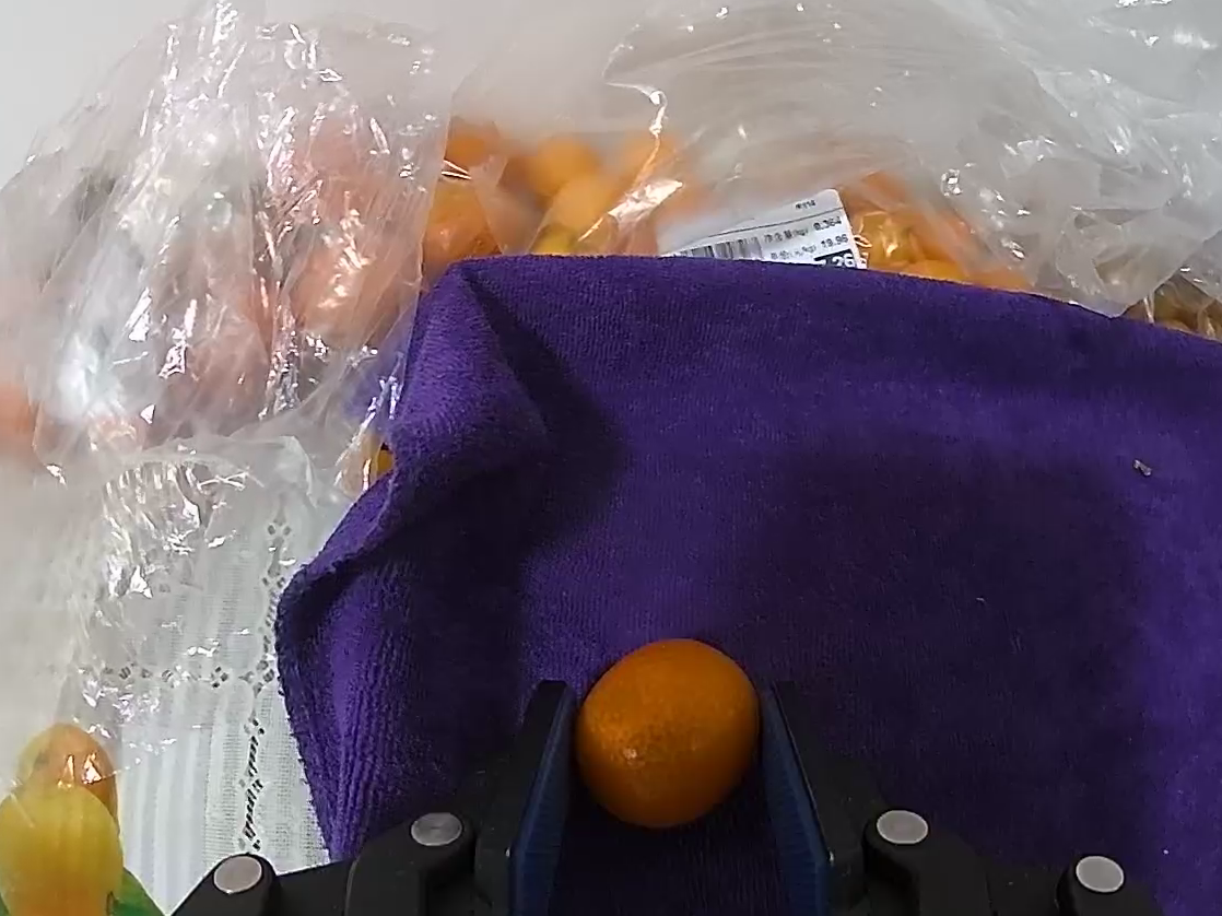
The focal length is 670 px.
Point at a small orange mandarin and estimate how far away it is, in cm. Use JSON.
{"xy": [668, 720], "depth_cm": 10.4}
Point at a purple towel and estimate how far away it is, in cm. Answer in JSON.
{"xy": [978, 518], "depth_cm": 16.6}
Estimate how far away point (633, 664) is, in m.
0.11
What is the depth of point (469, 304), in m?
0.14
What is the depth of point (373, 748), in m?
0.10
